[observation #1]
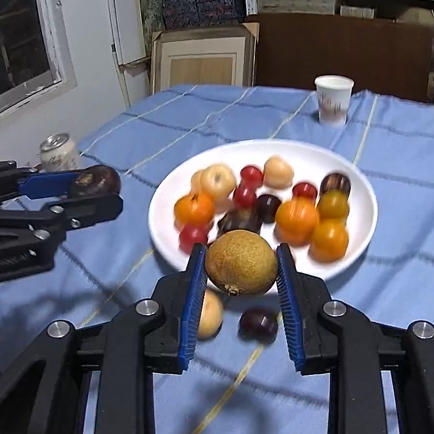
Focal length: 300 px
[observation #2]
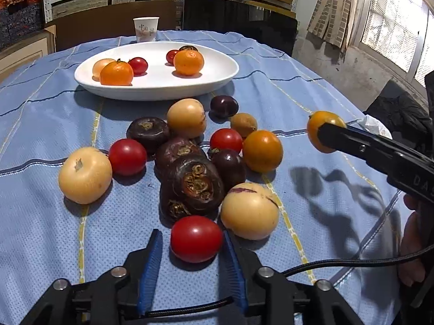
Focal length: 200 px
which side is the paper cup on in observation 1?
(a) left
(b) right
b

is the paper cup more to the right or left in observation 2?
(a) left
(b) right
a

